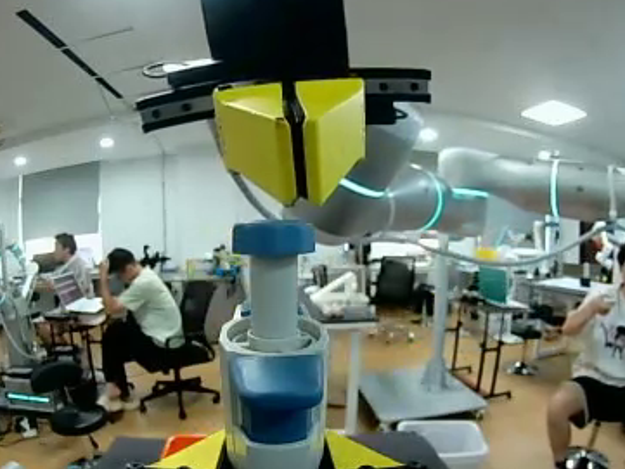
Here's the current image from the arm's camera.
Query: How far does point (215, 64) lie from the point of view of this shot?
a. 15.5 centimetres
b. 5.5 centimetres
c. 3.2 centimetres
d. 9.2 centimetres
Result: a
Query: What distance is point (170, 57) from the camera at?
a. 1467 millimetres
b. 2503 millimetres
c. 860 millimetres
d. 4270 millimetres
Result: b
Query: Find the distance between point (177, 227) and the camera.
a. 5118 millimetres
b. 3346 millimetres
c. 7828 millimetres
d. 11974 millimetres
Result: a
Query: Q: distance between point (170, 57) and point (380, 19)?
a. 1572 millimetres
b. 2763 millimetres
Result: a
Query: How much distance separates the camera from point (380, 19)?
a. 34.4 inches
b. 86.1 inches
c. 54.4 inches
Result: b
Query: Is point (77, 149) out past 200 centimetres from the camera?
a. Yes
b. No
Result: a
